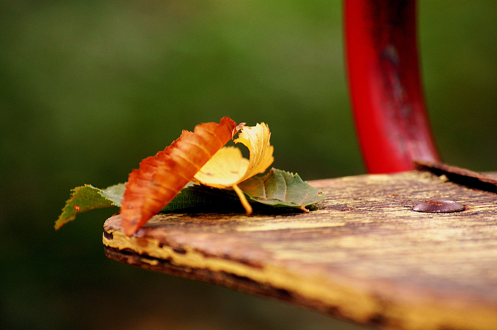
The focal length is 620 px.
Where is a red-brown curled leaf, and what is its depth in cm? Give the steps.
Pixel: (171, 171)
Endpoints: (121, 224), (229, 118)
Size in the image = sqrt((229 - 121)**2 + (224 - 118)**2) = 151 px
True size ~ 5.3 cm
Depth = focal length * true size / size in the image = 620 * 5.3 / 151 = 21.8 cm
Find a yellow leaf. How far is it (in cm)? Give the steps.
Pixel: (235, 162)
Endpoints: (203, 184), (270, 136)
Size in the image = sqrt((270 - 203)**2 + (184 - 136)**2) = 82 px
True size ~ 3.3 cm
Depth = focal length * true size / size in the image = 620 * 3.3 / 82 = 25.0 cm
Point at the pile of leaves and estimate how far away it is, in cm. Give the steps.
Pixel: (198, 178)
Endpoints: (67, 202), (297, 174)
Size in the image = sqrt((297 - 67)**2 + (202 - 174)**2) = 232 px
True size ~ 8.9 cm
Depth = focal length * true size / size in the image = 620 * 8.9 / 232 = 23.8 cm
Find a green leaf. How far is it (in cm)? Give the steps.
Pixel: (204, 196)
Endpoints: (65, 206), (325, 196)
Size in the image = sqrt((325 - 65)**2 + (206 - 196)**2) = 260 px
True size ~ 10.2 cm
Depth = focal length * true size / size in the image = 620 * 10.2 / 260 = 24.3 cm
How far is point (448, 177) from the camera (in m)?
0.30
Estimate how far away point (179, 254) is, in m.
0.20
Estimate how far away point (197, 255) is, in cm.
19.3
